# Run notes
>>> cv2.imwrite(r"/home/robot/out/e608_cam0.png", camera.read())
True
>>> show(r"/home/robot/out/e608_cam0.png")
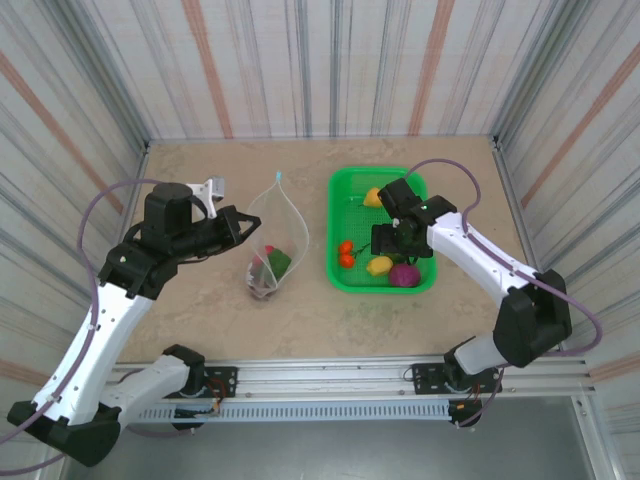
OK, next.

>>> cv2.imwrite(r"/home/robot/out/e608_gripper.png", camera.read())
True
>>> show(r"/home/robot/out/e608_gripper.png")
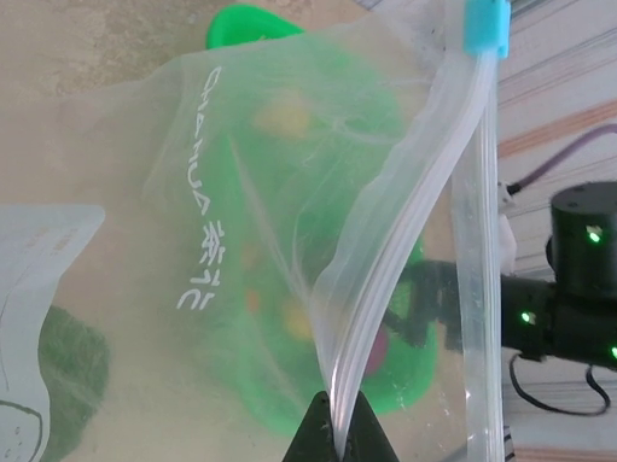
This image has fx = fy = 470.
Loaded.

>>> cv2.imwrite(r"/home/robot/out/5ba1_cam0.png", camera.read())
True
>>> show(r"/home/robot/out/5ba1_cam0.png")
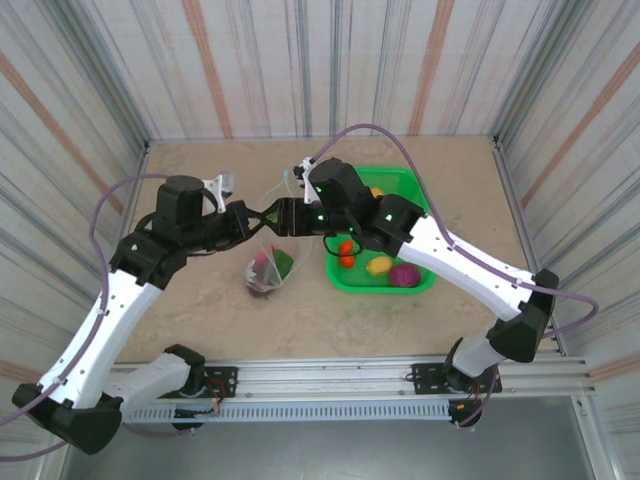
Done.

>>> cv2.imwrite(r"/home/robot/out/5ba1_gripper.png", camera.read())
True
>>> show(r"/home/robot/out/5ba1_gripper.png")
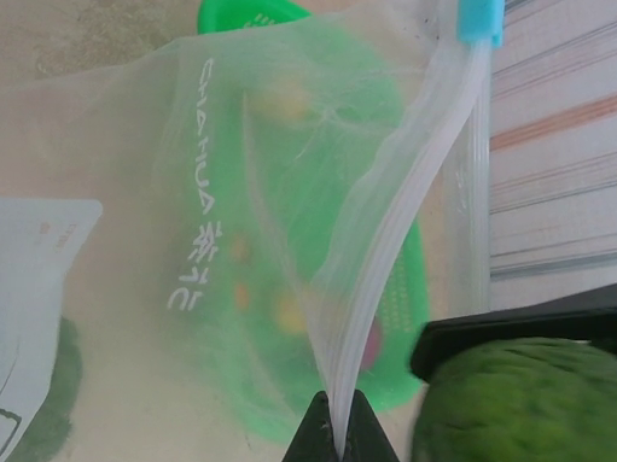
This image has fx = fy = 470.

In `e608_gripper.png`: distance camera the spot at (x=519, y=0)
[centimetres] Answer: The camera is 79.8 centimetres from the spot at (x=519, y=0).
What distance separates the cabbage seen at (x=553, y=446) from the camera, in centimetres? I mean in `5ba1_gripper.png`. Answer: It's 8.9 centimetres away.
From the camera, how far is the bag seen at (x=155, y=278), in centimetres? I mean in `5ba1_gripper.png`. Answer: Somewhere near 38.6 centimetres.
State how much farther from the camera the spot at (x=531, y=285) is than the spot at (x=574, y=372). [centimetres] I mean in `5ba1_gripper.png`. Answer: Roughly 65.1 centimetres farther from the camera.
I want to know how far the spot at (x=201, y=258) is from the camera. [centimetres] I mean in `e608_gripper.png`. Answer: 39.9 centimetres from the camera.
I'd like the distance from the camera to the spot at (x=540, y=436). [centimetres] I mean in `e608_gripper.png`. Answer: That's 74.6 centimetres.
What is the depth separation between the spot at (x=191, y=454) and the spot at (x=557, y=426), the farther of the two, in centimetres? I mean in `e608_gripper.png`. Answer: Close to 35.9 centimetres.
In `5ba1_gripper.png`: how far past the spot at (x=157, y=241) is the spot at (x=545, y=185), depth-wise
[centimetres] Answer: by 35.6 centimetres
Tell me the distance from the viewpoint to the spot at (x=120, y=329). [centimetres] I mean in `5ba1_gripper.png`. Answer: The camera is 36.2 centimetres from the spot at (x=120, y=329).
